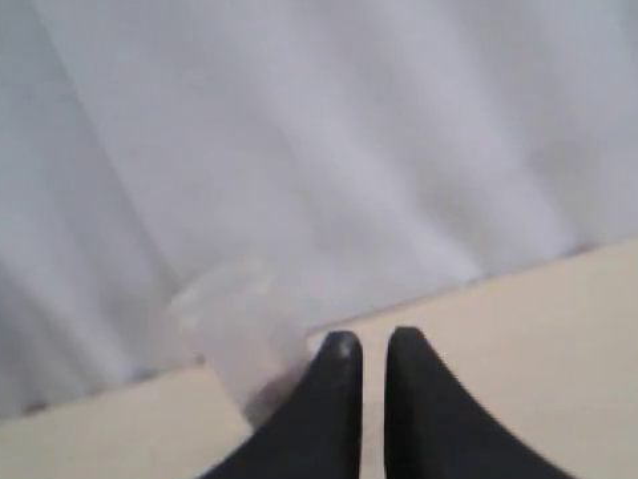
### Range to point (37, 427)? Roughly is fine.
Its depth is about 32 inches.

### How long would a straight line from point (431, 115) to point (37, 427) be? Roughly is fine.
About 23 inches, straight-line.

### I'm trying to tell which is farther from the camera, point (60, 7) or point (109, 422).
Point (109, 422), by depth.

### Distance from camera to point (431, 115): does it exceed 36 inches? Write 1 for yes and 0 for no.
0

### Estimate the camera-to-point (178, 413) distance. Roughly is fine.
That's 28 inches.

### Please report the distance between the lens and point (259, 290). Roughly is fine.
I'd estimate 19 inches.

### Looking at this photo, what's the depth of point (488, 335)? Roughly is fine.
Approximately 24 inches.

